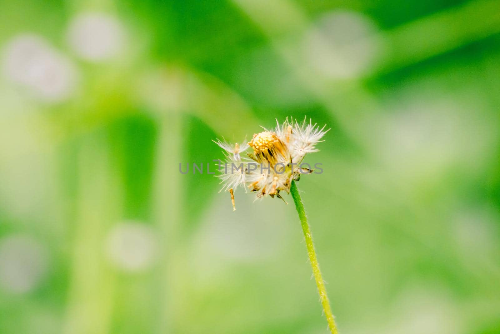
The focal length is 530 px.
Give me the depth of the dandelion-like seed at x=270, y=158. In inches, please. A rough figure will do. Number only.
3
